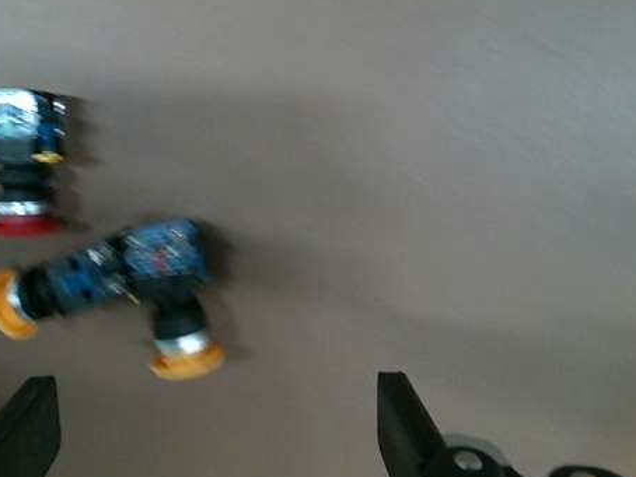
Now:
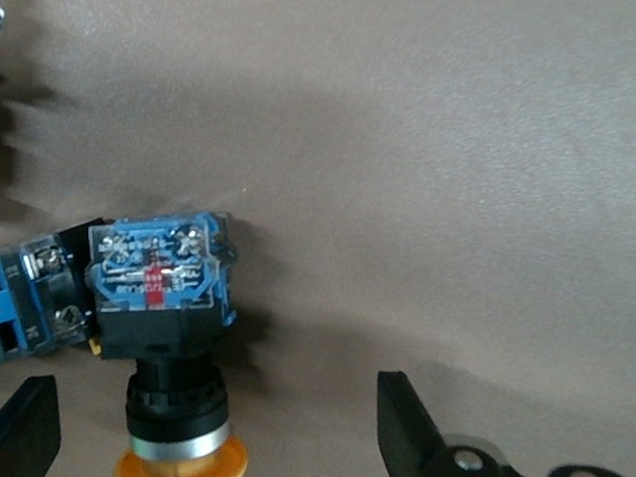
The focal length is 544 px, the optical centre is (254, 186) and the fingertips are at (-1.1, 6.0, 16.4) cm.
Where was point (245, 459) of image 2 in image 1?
[221, 353]
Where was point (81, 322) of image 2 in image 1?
[124, 283]
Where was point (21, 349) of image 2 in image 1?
[95, 299]
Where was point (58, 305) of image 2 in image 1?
[111, 275]
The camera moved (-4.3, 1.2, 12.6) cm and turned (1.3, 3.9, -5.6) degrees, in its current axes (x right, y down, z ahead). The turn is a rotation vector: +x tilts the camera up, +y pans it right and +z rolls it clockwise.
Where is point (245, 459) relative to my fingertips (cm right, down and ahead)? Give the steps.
Match in image 1: (221, 353)
Lens distortion: small
Corrected for the turn = (221, 353) rotated by (-1.3, -3.9, 5.6) degrees = (166, 362)
Disparity in y = 362 - 459 = -97 px
Pixels from centre = 362 - 186 = 176 px
Depth = (focal length * move down - pixels from centre * move ahead) / disparity = (544 * 1.2 - 176 * 12.6) / (-97) = (652.8 - 2217.6) / (-97) = -1564.8 / (-97) = 16.1 cm
Right of the camera = (x - centre x) * depth / focal length = (245 - 254) * 16.1 / 544 = -0.3 cm
Down from the camera = (y - centre y) * depth / focal length = (459 - 186) * 16.1 / 544 = 8.1 cm
From the fingertips = (right, down, depth) - fingertips = (-0.3, 8.1, 16.1) - (-1.1, 6.0, 16.4) = (0.8, 2.1, -0.3) cm
Would closing now pinch that exact spot? no
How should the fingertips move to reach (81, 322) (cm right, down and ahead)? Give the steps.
Match in image 1: (124, 283)
Lens distortion: small
Corrected for the turn = (124, 283) rotated by (-1.3, -3.9, 5.6) degrees = (74, 282)
Disparity in y = 282 - 322 = -40 px
Pixels from centre = 282 - 186 = 96 px
Depth = (focal length * move down - pixels from centre * move ahead) / disparity = (544 * 1.2 - 96 * 12.6) / (-40) = (652.8 - 1209.6) / (-40) = -556.8 / (-40) = 13.9 cm
Right of the camera = (x - centre x) * depth / focal length = (81 - 254) * 13.9 / 544 = -4.4 cm
Down from the camera = (y - centre y) * depth / focal length = (322 - 186) * 13.9 / 544 = 3.5 cm
From the fingertips = (right, down, depth) - fingertips = (-4.4, 3.5, 13.9) - (-1.1, 6.0, 16.4) = (-3.3, -2.5, -2.5) cm
Would closing now pinch that exact spot? no
